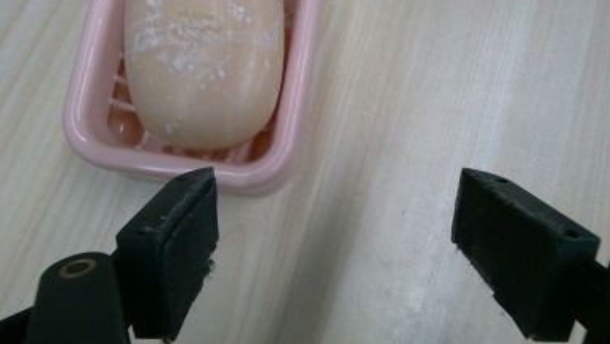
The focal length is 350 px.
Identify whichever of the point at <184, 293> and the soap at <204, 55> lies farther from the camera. the soap at <204, 55>
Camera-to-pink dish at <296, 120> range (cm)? 12.5 cm
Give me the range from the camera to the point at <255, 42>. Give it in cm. 11.7 cm
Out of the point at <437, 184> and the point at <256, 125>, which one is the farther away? the point at <437, 184>
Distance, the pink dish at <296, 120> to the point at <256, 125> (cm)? 1.4 cm
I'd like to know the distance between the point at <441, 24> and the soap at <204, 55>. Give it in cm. 11.6 cm
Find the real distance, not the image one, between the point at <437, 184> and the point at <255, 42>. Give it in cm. 9.9 cm
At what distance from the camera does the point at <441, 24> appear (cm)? 16.6 cm
